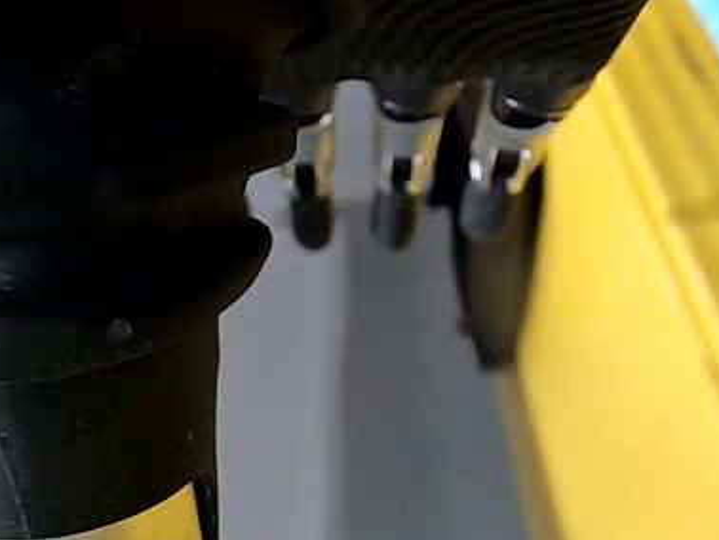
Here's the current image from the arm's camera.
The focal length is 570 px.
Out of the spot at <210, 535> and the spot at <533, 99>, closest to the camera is the spot at <210, 535>.
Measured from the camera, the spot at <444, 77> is ninety-six millimetres away.
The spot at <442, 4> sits eighty-two millimetres from the camera.
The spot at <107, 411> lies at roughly sixty-five millimetres from the camera.
